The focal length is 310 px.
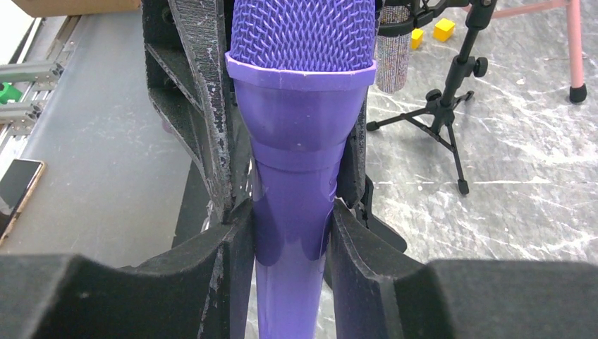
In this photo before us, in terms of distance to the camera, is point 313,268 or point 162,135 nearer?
point 313,268

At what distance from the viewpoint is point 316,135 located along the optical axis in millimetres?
95

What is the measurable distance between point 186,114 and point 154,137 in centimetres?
49.5

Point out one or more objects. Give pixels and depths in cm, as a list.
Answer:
- small tripod stand [450,106]: 40.4 cm

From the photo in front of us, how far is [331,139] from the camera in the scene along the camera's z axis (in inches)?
3.86

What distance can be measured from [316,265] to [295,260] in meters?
0.01

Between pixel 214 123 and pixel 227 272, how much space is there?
0.151 ft

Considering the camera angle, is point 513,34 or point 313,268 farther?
point 513,34

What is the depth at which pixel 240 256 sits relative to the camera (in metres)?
0.10

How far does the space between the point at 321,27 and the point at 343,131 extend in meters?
0.03

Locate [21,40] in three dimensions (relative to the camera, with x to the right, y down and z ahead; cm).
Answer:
(-74.0, -33.3, 79.3)

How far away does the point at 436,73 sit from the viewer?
0.54m

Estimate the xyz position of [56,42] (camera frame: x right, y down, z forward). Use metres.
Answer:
(-0.622, -0.314, 0.760)

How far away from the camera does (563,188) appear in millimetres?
419

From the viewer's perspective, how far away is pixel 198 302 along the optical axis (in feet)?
0.22

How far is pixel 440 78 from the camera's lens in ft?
1.74

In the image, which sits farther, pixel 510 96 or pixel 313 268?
pixel 510 96

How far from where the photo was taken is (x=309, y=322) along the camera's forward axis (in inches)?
5.78
